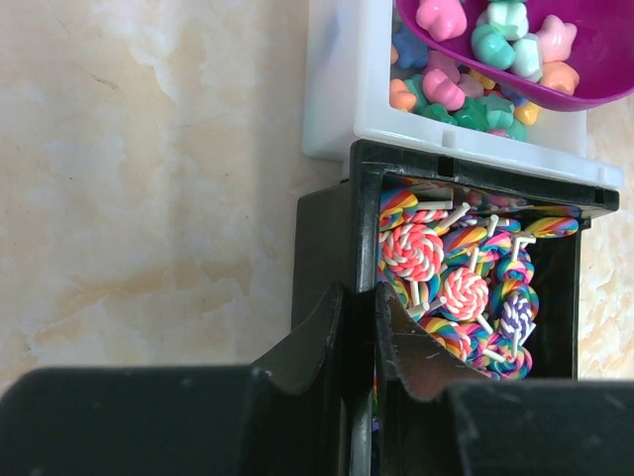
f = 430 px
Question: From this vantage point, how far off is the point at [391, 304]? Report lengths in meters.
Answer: 0.117 m

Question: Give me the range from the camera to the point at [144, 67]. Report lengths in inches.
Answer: 7.2 in

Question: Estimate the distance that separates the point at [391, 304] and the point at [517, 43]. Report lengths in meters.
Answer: 0.154 m

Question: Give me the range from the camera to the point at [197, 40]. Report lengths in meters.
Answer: 0.191 m

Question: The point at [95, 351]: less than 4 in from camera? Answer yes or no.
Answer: No

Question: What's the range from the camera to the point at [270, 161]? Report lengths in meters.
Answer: 0.203 m

